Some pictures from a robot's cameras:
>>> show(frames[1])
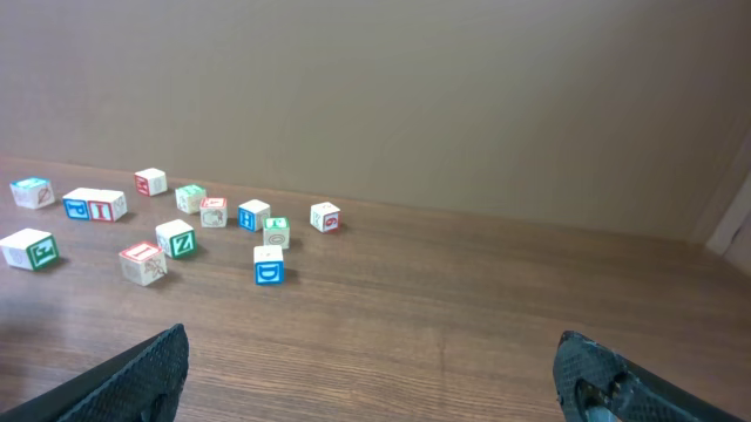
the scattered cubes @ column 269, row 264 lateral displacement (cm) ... left: 11
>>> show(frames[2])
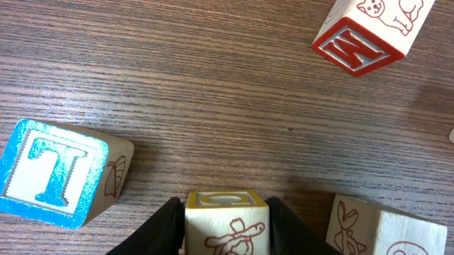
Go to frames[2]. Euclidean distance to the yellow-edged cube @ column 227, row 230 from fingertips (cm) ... 2
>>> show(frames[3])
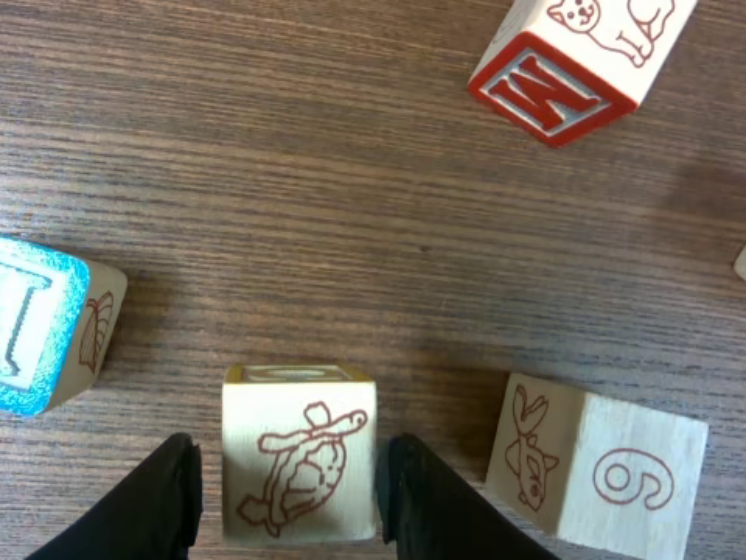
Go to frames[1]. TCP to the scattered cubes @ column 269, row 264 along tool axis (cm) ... 26
